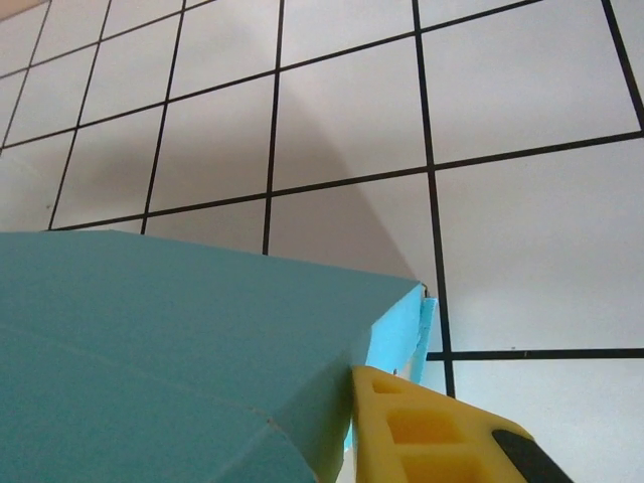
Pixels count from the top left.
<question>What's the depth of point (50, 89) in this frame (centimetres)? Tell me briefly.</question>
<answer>The depth of point (50, 89) is 38.9 centimetres.</answer>
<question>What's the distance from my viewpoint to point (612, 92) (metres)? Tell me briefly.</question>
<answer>Point (612, 92) is at a depth of 0.198 metres.</answer>
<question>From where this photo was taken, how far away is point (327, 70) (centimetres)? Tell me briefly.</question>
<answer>In camera coordinates, point (327, 70) has a depth of 26.9 centimetres.</answer>
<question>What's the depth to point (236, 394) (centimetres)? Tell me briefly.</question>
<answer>The camera sees point (236, 394) at a depth of 7.2 centimetres.</answer>
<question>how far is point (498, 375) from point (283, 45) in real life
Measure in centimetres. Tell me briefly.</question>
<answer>The real-world distance between point (283, 45) and point (498, 375) is approximately 26.0 centimetres.</answer>
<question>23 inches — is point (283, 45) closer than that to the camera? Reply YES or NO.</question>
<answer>YES</answer>
